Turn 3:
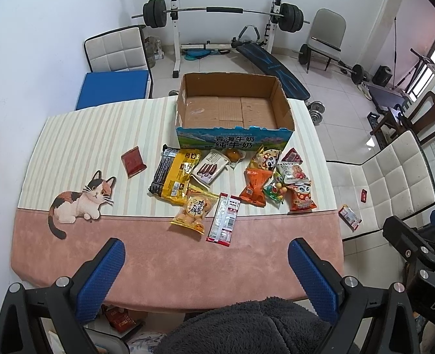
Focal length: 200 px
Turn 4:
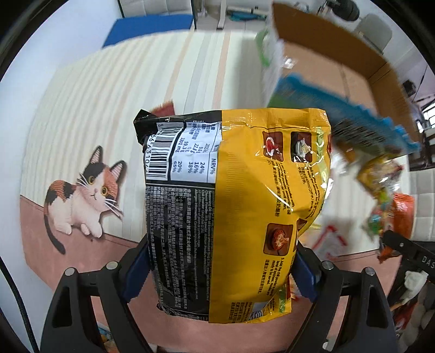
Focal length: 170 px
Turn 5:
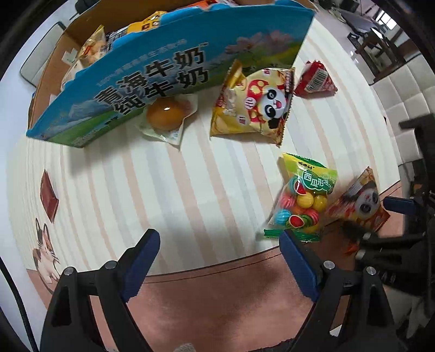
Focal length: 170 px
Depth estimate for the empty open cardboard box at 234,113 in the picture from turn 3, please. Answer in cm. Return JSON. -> {"result_cm": 67.6}
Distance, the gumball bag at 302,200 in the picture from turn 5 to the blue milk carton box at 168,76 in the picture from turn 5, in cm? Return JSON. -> {"result_cm": 17.9}
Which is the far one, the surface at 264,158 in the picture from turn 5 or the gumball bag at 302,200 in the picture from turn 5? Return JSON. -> {"result": "surface at 264,158 in the picture from turn 5"}
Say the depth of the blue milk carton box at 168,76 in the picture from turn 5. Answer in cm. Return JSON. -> {"result_cm": 13.1}
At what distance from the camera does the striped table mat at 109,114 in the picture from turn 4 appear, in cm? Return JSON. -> {"result_cm": 25.8}
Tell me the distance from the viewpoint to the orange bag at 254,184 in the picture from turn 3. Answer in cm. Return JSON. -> {"result_cm": 53.3}
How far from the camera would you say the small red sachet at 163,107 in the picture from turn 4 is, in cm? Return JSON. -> {"result_cm": 25.7}
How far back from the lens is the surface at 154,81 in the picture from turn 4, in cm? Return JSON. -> {"result_cm": 26.3}
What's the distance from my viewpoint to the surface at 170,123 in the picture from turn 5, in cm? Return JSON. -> {"result_cm": 17.5}
